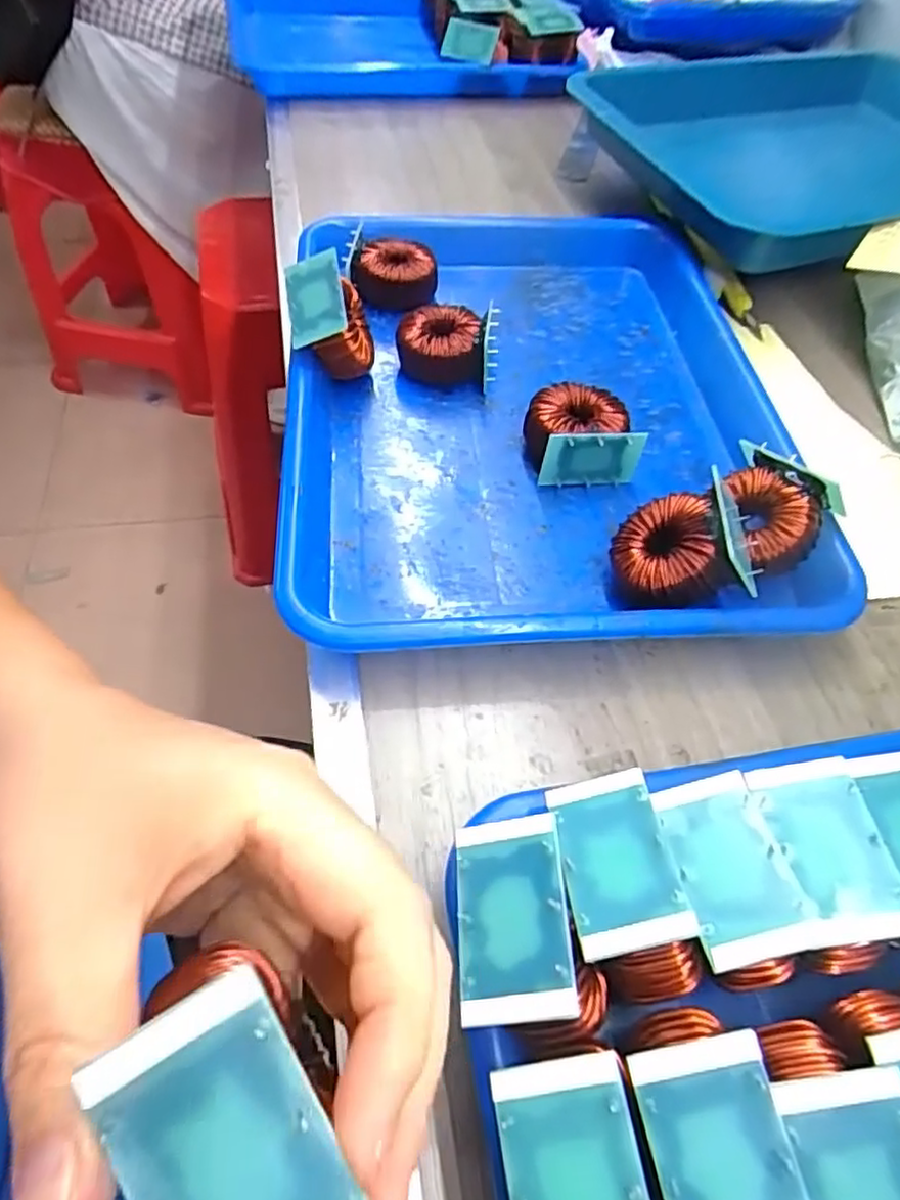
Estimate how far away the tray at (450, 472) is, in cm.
36.8
